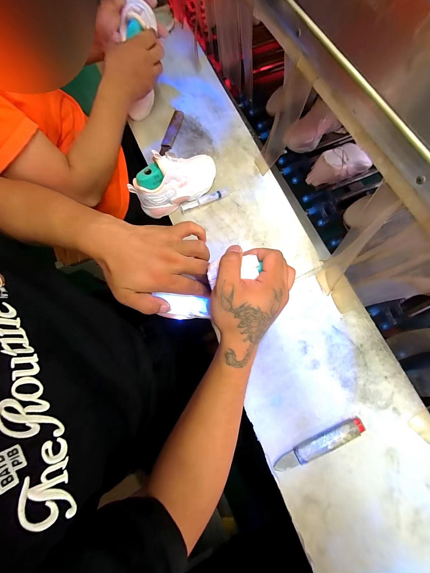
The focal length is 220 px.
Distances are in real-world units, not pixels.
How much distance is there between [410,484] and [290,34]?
0.764 metres

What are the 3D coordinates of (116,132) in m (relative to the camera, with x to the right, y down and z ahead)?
(-0.206, -0.332, 0.486)

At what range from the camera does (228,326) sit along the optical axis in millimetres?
251

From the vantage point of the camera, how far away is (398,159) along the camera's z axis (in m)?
0.259

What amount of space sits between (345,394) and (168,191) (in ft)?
1.741

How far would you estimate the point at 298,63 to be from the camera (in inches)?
13.73

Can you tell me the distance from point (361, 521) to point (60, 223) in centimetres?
61.3

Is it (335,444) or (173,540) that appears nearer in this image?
(173,540)

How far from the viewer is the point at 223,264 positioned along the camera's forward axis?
24.0 centimetres

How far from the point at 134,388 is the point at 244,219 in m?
0.409

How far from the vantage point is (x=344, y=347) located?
0.401 meters

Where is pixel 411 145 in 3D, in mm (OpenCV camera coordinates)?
(236, -166, 238)

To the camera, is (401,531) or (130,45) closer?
(401,531)

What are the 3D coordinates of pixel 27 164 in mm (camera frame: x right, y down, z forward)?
(-321, -213, 407)

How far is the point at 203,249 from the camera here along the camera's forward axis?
0.955ft

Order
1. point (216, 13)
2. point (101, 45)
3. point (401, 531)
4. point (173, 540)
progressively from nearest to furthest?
1. point (173, 540)
2. point (401, 531)
3. point (101, 45)
4. point (216, 13)

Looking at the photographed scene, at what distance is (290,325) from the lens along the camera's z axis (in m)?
0.426

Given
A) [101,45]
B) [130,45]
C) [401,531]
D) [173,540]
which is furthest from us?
[101,45]

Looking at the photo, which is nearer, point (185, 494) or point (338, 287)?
point (185, 494)

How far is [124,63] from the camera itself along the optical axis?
44.0cm

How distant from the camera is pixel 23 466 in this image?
190mm

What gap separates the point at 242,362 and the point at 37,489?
20.6cm

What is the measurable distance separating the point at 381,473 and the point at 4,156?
0.802 meters
